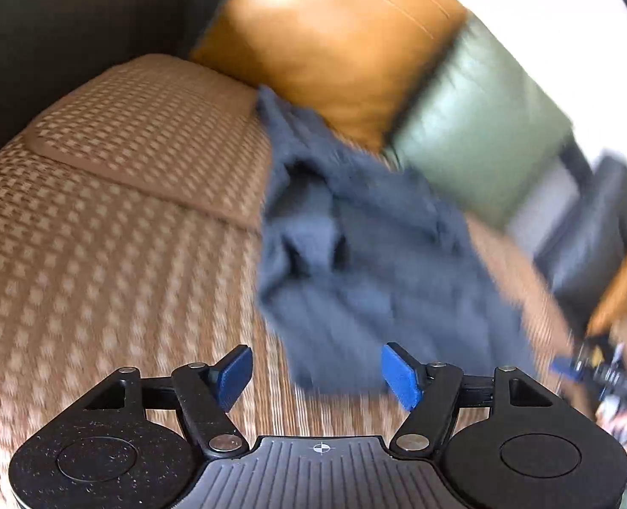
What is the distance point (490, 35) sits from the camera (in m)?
0.446

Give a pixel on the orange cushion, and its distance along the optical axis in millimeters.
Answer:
(331, 57), 469 millimeters

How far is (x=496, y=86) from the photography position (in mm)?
498

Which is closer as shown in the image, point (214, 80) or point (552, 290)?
point (214, 80)

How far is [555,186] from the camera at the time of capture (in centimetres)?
78.3

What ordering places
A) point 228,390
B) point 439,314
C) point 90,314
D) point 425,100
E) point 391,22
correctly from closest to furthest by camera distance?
point 228,390 < point 90,314 < point 439,314 < point 391,22 < point 425,100

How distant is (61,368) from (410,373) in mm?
178

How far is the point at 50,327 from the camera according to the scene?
0.138m

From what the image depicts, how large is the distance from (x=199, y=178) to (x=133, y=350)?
0.579 ft

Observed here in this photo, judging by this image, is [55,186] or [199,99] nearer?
[55,186]

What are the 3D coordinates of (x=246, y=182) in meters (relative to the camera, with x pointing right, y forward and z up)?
(-0.068, 0.319, 0.074)

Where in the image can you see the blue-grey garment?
(366, 262)

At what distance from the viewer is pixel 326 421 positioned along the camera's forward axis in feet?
0.647

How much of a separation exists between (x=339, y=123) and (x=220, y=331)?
0.474 metres

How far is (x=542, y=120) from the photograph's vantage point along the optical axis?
1.796 feet

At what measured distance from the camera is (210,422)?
2.60 inches

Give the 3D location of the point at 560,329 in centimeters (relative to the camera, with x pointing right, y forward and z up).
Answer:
(62.8, 62.0, -17.9)

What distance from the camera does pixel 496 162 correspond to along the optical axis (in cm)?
60.7

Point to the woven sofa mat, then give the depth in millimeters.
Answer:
(106, 223), 203 millimeters

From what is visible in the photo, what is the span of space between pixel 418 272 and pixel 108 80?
474 millimetres
